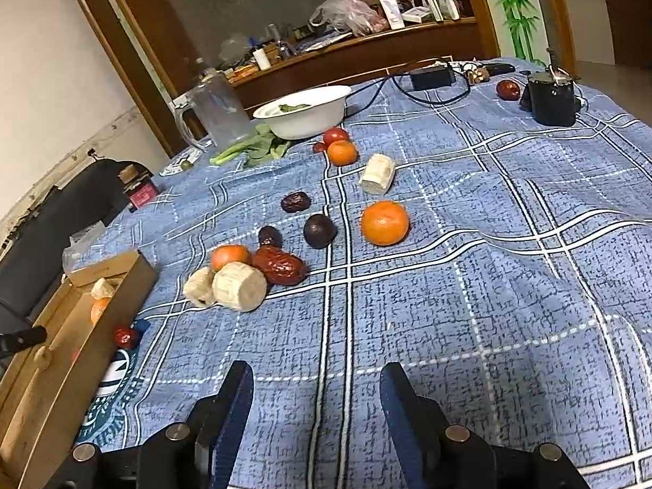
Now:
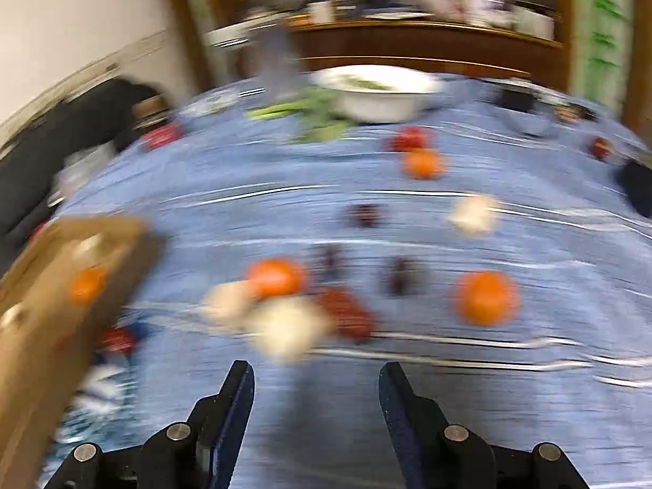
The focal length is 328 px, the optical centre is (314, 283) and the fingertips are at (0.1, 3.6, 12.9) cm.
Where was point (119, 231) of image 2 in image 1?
[120, 266]
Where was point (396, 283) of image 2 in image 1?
[325, 237]
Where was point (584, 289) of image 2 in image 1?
[486, 193]
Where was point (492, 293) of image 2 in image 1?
[389, 214]
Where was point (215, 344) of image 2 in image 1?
[193, 316]
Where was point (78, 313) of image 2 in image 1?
[94, 331]
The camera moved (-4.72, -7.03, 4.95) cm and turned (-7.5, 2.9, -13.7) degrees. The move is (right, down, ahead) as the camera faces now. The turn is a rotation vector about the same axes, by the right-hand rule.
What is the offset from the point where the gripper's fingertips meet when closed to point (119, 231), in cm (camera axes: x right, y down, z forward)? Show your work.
Same point in image 1: (120, 266)
Lens distortion: large, but it has little effect on this depth
Without the rotation = (120, 266) rotated by (7.5, -2.9, 13.7) degrees = (107, 171)
Parallax in y = 171 - 231 = -60 px
Pixels from centre = 171 - 283 = -112 px
Depth = (focal length * move down - pixels from centre * move ahead) / parallax = (328 * (-7.03) - (-112) * 4.95) / (-60) = (-2305.84 - (-554.4)) / (-60) = -1751.44 / (-60) = 29.2 cm
Right of the camera ≈ -20.1 cm
Down from the camera ≈ -5.4 cm
From the fingertips = (right, down, depth) - fingertips = (-20.1, -5.4, 29.2) - (0.1, 3.6, 12.9) = (-20.2, -9.0, 16.3) cm
Would closing now pinch that exact spot? no
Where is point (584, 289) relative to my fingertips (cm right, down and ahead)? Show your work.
Same point in image 1: (486, 193)
Lens distortion: too large to triangulate
Estimated depth ≈ 16.8 cm
Right of the camera ≈ 18.5 cm
Down from the camera ≈ 0.4 cm
From the fingertips = (right, down, depth) - fingertips = (18.5, 0.4, 16.8) - (0.1, 3.6, 12.9) = (18.4, -3.2, 3.9) cm
Would closing now pinch that exact spot? no
